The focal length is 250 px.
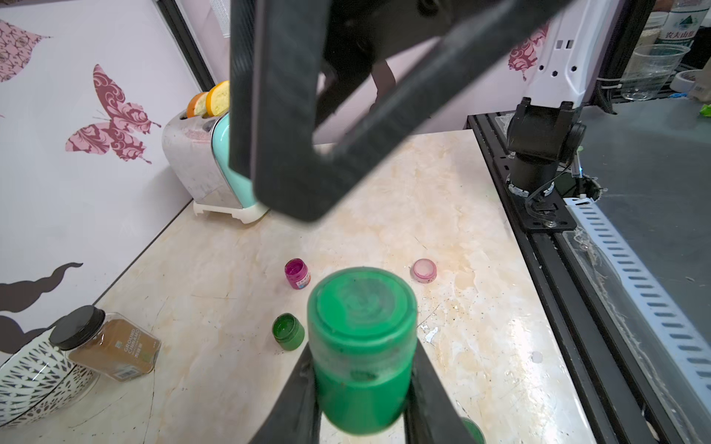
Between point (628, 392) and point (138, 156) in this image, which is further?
point (138, 156)

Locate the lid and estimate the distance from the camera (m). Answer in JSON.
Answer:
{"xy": [361, 303], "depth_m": 0.071}

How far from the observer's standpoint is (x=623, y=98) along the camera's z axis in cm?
59.6

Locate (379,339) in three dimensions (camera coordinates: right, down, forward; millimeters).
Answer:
(5, 30, 62)

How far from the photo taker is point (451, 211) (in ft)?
1.460

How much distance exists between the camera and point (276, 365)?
12.14 inches

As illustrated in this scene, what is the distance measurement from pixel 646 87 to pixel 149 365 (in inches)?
43.84

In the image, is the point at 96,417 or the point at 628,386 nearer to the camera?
the point at 628,386

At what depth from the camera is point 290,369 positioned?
0.993 feet

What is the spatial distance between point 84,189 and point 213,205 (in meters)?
0.220

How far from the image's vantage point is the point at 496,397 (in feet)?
0.819

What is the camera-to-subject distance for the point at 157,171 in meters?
0.600

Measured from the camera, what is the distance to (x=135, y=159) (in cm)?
55.5

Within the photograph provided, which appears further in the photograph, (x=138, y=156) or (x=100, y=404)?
(x=138, y=156)

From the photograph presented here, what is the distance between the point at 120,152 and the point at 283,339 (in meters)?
0.542

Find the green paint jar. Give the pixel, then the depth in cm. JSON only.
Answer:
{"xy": [361, 345], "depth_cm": 6.2}

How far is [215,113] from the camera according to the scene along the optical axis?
466mm

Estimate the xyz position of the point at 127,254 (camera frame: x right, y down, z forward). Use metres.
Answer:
(-0.491, 0.083, 0.528)

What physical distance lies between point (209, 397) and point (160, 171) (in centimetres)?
53.2
